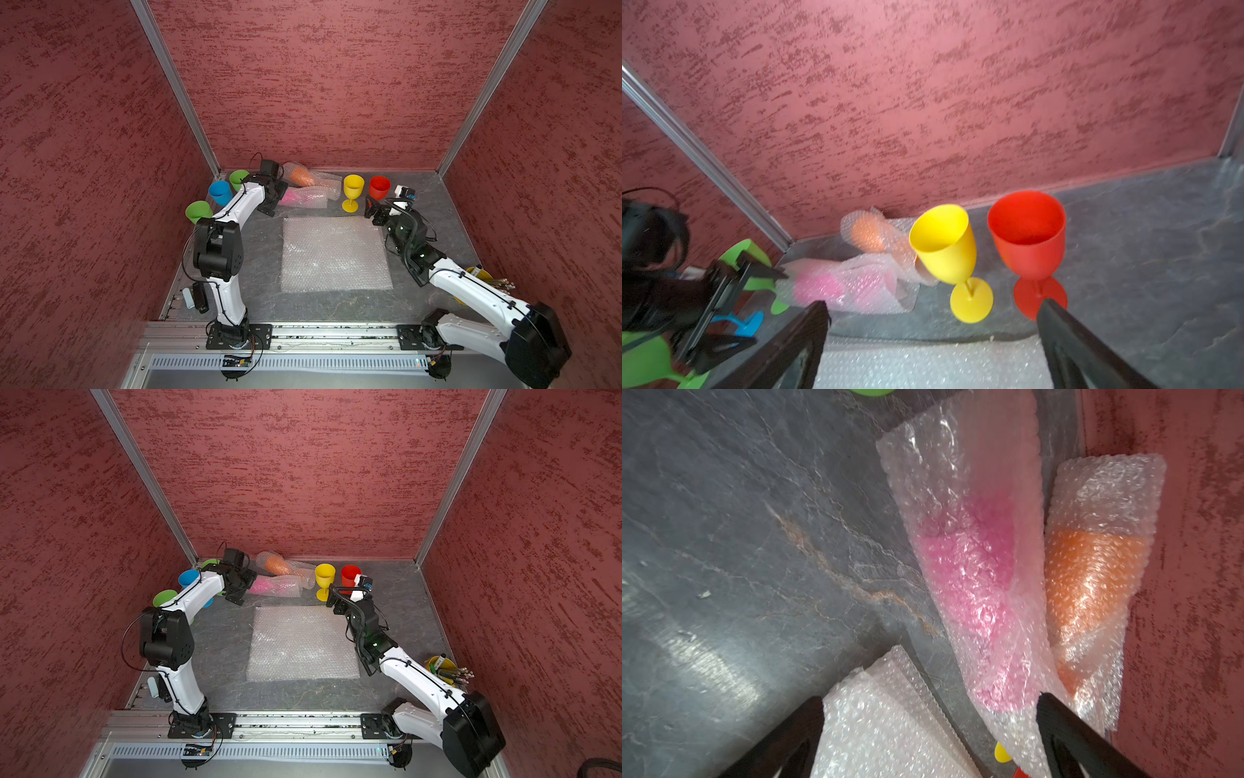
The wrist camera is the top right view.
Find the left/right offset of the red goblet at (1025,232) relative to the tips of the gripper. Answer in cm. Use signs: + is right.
+13.4

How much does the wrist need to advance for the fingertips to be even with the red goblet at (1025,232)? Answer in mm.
186

